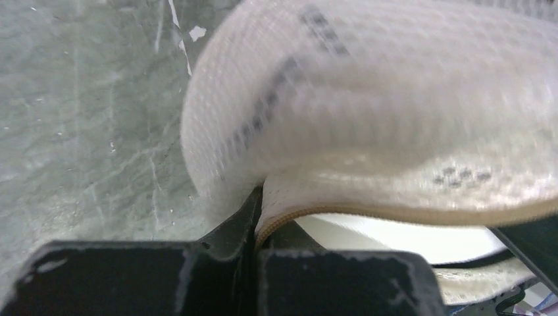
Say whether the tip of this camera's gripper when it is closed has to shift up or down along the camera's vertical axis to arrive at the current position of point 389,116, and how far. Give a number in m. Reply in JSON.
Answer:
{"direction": "up", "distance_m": 0.032}

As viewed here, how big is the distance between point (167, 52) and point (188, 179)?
7.1cm

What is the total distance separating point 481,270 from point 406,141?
0.097 meters

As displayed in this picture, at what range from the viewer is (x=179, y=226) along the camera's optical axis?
177mm

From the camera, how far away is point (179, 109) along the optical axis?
0.508 ft

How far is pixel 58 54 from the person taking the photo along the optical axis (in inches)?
5.09

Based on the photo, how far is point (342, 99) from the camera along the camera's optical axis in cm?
9.9

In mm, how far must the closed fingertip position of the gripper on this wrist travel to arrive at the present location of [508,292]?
365

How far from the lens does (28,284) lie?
0.031 m

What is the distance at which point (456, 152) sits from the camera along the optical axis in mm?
91

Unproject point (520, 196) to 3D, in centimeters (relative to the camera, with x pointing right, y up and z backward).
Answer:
(7.6, -1.2, -8.8)

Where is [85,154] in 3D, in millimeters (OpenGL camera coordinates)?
(-100, 3, -146)

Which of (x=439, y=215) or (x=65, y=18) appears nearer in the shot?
(x=439, y=215)

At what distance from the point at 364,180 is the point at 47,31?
5.91 inches

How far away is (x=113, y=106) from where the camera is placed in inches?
5.65

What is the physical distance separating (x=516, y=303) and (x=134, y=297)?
48.0 cm

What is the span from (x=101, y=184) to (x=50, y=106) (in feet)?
0.147

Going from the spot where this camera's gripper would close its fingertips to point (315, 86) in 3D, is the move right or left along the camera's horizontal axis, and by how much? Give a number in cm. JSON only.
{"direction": "right", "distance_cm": 2.0}

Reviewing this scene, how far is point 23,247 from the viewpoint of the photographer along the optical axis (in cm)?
15.0

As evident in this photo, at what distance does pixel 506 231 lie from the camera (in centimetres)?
11.7

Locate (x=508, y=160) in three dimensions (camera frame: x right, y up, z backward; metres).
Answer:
(0.072, 0.000, -0.088)

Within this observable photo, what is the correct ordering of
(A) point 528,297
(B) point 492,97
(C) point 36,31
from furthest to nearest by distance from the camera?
(A) point 528,297 > (C) point 36,31 > (B) point 492,97

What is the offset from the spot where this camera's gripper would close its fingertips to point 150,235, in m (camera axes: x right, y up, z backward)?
(-0.072, -0.029, -0.023)

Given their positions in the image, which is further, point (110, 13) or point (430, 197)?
point (110, 13)

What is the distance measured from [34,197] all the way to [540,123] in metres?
0.215

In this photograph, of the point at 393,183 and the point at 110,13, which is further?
the point at 110,13

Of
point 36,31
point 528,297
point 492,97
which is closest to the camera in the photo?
point 492,97
